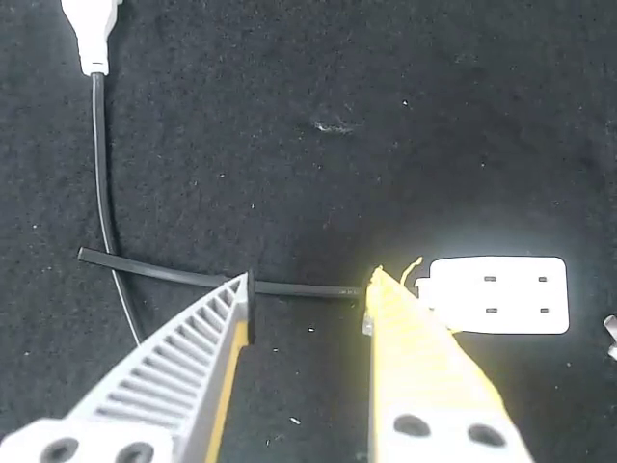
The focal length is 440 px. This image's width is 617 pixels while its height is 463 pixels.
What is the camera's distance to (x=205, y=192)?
178 millimetres

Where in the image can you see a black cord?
(174, 274)

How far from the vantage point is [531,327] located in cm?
16.4

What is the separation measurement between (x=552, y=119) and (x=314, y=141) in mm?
110

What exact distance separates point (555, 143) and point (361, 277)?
0.358ft

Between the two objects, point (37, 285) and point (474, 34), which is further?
point (474, 34)

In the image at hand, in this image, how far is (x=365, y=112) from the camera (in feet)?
0.628

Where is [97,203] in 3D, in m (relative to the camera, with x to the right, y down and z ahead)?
(-0.077, -0.009, 0.171)

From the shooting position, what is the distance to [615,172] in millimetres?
199

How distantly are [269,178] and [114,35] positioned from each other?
89 millimetres

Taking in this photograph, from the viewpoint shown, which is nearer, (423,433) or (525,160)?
(423,433)

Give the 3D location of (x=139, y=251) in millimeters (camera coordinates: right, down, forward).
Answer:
(-62, 10, 171)

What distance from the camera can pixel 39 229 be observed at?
0.169 meters

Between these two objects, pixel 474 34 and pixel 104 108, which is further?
pixel 474 34

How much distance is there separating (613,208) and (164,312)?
0.198 meters

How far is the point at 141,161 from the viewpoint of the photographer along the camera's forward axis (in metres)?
0.177

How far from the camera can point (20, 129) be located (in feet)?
0.573

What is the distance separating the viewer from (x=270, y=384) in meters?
0.169
